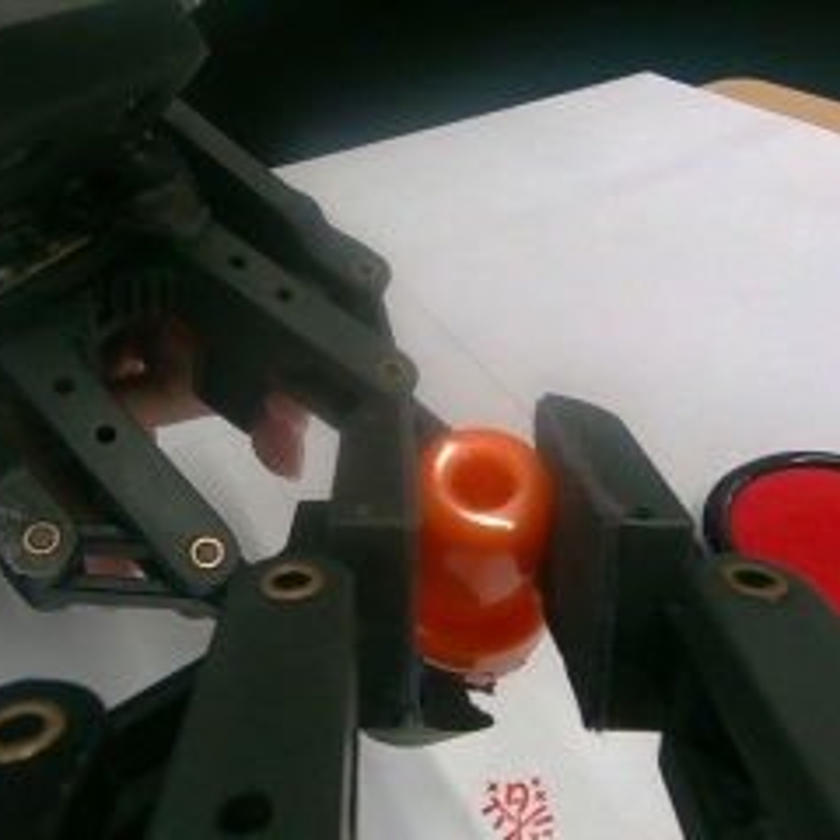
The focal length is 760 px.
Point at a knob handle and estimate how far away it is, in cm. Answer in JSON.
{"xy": [481, 502], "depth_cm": 9.0}
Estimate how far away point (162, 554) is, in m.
0.108
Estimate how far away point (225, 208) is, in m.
0.145
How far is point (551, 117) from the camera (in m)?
0.511
